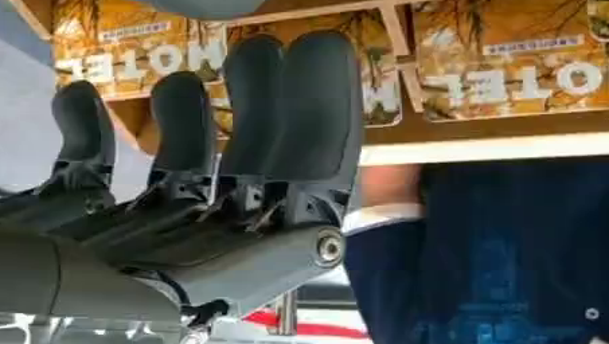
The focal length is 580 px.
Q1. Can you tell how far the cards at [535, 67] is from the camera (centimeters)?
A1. It's roughly 16.6cm from the lens.

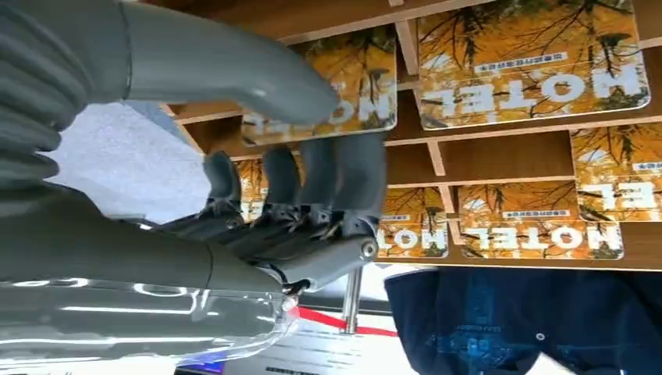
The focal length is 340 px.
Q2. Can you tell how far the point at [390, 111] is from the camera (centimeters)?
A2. It's roughly 10.8cm from the lens.

